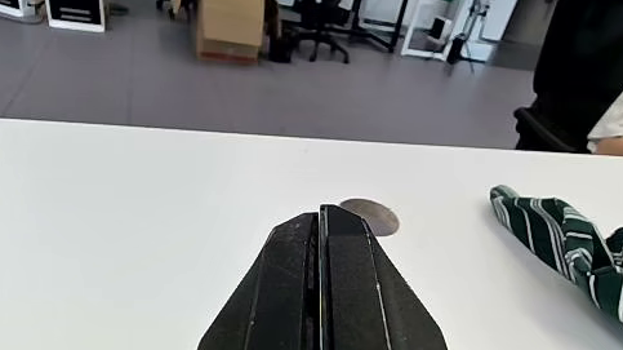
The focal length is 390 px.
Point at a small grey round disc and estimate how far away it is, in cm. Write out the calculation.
Pixel: (383, 222)
Edges: (354, 199), (394, 231)
Size in the image = sqrt((394 - 354)**2 + (231 - 199)**2) = 51 px
Physical size ~ 5.4 cm
Depth = focal length * physical size / size in the image = 390 * 5.4 / 51 = 41.3 cm
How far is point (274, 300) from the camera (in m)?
0.065
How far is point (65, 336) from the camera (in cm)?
23.1
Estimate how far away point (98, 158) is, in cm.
37.3
